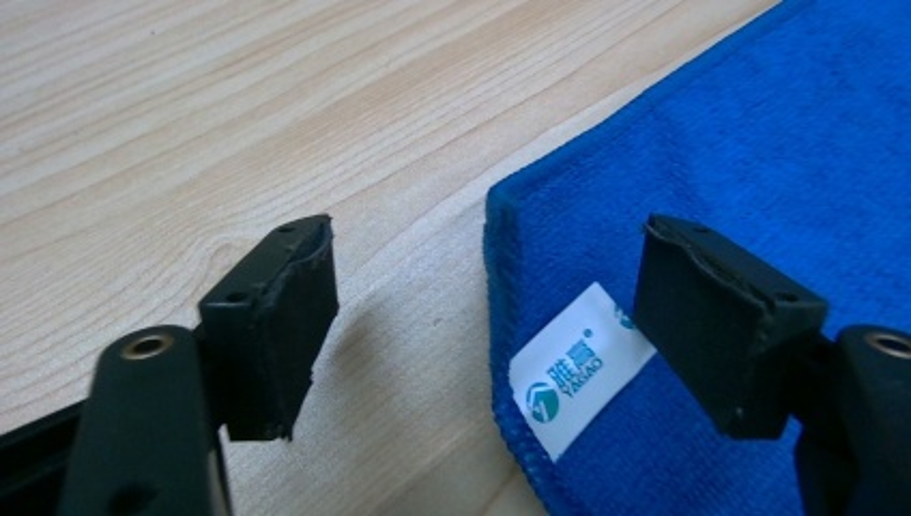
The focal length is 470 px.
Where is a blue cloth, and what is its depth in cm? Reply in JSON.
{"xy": [757, 147], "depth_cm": 12.9}
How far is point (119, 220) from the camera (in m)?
0.123
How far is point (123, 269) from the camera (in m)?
0.116
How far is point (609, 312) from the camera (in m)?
0.108
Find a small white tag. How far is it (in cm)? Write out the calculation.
Pixel: (583, 357)
Edges: (525, 419), (627, 317)
Apparent size = sqrt((627 - 525)^2 + (419 - 317)^2) = 144 px
Actual size ≈ 3.3 cm
Distance = focal length * actual size / apparent size = 470 * 3.3 / 144 = 10.8 cm
